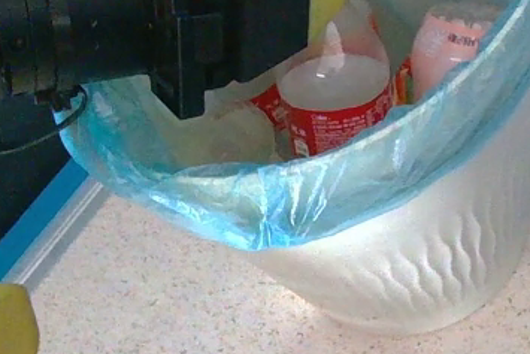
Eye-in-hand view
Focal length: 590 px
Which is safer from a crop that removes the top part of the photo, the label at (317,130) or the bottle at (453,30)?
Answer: The label
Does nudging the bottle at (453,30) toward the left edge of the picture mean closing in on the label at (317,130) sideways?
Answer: Yes
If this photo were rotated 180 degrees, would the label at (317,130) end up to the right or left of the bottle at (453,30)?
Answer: Right
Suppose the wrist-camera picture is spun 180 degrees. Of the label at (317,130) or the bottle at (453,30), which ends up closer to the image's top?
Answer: The label
